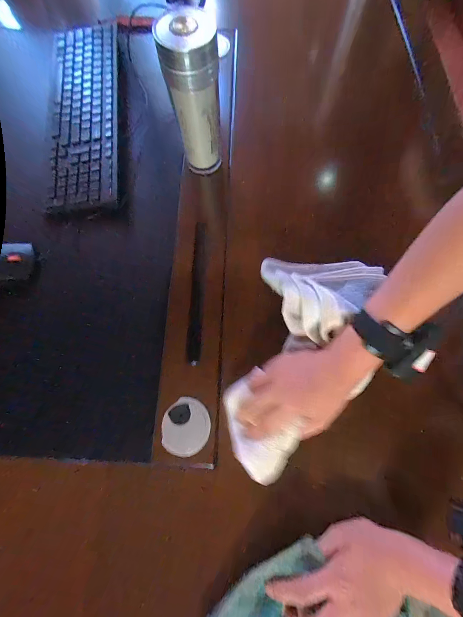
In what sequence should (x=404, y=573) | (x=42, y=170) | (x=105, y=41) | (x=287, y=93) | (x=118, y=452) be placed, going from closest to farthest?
(x=404, y=573), (x=118, y=452), (x=42, y=170), (x=105, y=41), (x=287, y=93)

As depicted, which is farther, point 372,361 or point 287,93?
point 287,93

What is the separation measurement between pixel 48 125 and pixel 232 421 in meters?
0.57

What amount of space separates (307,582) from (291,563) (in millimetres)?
22

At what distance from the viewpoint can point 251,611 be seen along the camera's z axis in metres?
0.29

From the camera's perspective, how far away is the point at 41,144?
46.3cm

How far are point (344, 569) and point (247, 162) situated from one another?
732 millimetres

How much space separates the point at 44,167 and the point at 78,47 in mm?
272

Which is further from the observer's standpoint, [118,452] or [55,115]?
[55,115]

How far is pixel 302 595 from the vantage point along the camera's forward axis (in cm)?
27.7

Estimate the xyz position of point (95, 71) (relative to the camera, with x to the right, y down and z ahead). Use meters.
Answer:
(-0.244, -0.426, 0.496)

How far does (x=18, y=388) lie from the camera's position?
0.35 metres

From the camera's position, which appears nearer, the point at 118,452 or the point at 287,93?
the point at 118,452

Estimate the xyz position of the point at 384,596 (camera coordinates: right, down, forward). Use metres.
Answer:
(0.156, 0.293, 0.281)

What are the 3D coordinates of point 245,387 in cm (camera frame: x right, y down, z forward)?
(1.7, 9.7, 33.8)

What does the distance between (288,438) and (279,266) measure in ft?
0.73

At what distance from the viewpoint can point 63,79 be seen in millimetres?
506

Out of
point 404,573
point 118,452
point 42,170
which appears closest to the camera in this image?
point 404,573

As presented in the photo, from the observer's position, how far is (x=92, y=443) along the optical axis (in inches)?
14.29

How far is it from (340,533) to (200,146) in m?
0.54

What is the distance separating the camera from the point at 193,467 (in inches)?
13.63

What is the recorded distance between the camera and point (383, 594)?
281mm

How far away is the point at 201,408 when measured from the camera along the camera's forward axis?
1.193ft
